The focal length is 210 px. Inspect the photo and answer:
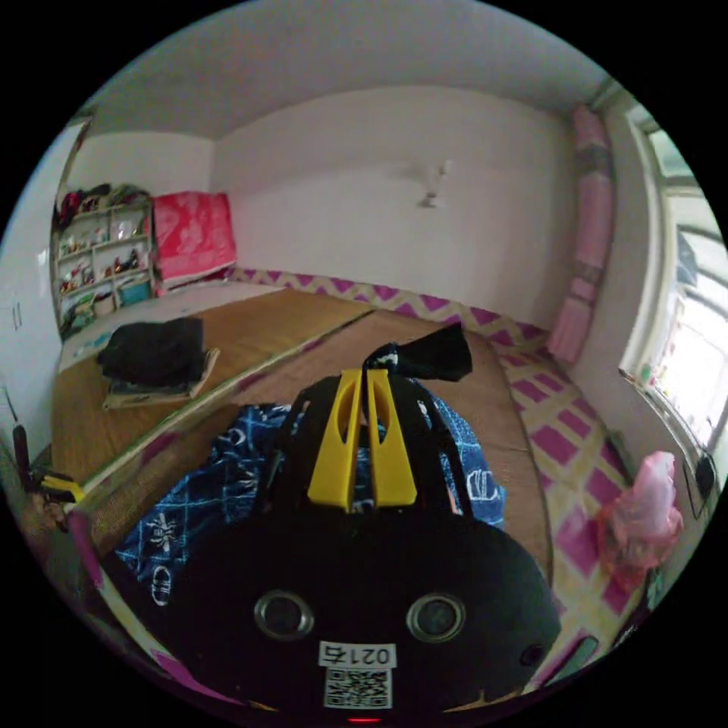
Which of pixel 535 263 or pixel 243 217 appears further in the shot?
pixel 243 217

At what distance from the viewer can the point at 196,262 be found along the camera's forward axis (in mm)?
1912

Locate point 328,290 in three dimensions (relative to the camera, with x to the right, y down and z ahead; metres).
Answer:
(-0.392, -0.837, 2.139)

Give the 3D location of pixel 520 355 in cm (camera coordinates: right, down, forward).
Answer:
(126.6, -12.3, 149.2)

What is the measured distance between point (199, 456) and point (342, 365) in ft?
2.17

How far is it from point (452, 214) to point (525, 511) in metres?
2.01

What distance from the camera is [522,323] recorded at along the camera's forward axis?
1.62 m

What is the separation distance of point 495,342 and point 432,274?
81.1 centimetres

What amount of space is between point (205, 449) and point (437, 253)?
2.01 meters

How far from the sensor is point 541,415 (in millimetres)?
828

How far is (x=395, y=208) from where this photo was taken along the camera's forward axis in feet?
5.21

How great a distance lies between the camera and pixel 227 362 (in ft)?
2.73

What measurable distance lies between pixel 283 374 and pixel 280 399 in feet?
0.53

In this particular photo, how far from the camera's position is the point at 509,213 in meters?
1.26

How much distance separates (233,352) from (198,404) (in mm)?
388

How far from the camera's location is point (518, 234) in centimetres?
131.6

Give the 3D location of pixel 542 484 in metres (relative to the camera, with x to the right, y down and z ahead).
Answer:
(0.566, 0.366, 0.488)

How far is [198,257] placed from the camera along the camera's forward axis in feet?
6.27

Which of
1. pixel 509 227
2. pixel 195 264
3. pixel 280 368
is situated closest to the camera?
pixel 280 368

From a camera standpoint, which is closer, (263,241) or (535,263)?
(535,263)

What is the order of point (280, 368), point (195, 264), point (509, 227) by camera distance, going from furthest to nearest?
point (195, 264), point (509, 227), point (280, 368)

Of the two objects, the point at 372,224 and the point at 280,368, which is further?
the point at 372,224

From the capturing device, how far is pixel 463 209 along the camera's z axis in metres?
1.40
